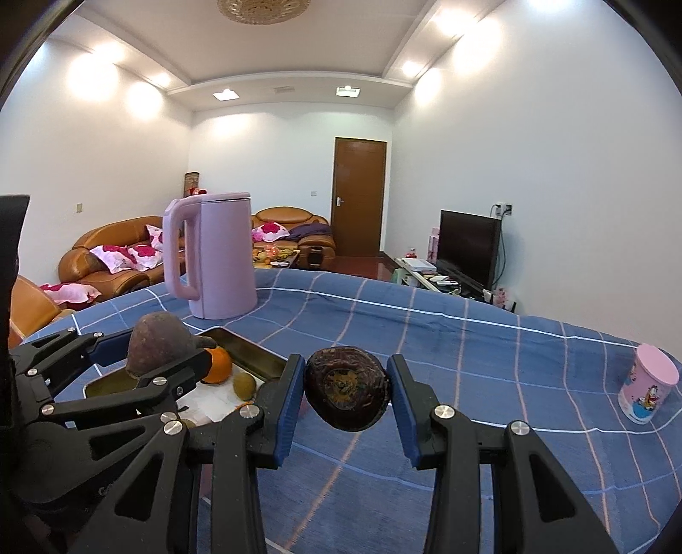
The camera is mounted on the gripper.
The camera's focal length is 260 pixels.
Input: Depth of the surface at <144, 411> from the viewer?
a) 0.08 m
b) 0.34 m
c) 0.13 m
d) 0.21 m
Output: a
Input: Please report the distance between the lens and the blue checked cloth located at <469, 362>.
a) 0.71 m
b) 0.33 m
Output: b
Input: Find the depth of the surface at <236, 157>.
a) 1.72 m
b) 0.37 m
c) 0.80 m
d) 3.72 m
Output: d
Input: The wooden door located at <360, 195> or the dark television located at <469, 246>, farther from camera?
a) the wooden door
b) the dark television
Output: a
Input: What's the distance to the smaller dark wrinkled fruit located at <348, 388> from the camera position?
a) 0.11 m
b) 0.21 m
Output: a
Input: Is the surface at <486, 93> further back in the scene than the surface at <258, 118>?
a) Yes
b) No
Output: b
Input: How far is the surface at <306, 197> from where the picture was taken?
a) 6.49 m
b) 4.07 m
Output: b
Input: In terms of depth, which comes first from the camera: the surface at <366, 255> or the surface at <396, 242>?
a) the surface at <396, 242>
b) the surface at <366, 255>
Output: a
